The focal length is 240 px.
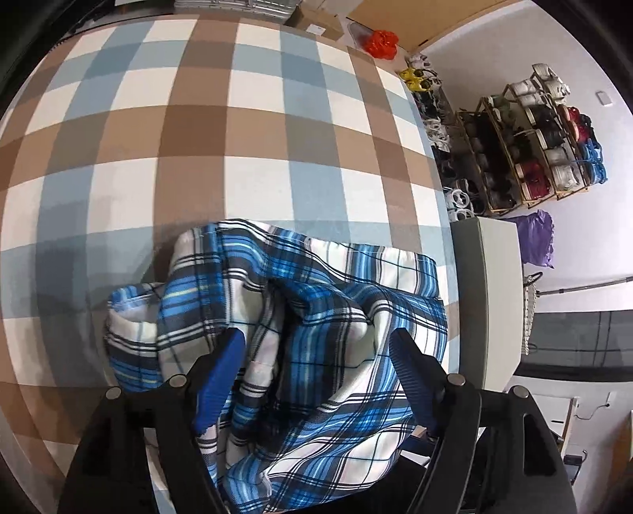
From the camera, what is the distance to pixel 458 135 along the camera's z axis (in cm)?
109.6

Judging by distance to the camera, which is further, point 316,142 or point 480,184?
point 480,184

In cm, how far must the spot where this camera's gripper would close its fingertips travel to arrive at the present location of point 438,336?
13.5

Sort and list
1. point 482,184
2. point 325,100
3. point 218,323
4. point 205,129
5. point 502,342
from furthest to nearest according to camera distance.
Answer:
1. point 482,184
2. point 502,342
3. point 325,100
4. point 205,129
5. point 218,323

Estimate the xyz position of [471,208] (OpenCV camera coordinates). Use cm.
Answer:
(78.9, -31.6, 100.6)

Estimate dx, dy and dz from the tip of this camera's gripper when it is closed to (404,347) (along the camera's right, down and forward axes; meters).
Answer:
(0.039, -0.002, -0.034)

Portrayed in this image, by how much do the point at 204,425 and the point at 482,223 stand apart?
17.71 inches

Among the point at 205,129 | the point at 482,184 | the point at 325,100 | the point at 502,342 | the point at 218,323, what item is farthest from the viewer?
the point at 482,184

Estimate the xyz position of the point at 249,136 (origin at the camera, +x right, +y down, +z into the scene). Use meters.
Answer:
(-0.055, -0.115, 0.179)

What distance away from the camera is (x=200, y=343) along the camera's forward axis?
0.354 ft

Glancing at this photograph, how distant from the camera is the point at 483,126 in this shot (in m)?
0.990

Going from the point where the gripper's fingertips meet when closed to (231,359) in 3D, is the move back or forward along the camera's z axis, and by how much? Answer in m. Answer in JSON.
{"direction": "back", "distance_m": 0.038}

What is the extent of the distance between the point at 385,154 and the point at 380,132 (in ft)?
0.112

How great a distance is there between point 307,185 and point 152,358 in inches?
6.96

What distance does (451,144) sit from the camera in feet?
3.744

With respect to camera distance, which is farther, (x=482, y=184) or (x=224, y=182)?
(x=482, y=184)

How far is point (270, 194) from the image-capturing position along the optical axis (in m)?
0.188

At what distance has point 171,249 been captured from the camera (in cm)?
14.7

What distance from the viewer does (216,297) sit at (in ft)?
0.381

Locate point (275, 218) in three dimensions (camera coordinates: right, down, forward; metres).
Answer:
(-0.031, -0.042, 0.190)

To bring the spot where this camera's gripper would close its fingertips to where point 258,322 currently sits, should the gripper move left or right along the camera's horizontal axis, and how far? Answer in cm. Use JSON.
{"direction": "left", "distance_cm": 3.0}

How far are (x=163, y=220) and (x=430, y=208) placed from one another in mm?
311

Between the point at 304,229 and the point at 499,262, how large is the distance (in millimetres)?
399

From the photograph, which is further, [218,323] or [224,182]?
[224,182]

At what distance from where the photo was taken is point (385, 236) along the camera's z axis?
24.8 centimetres

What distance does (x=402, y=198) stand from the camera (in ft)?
0.875

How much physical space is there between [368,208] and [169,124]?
0.202 m
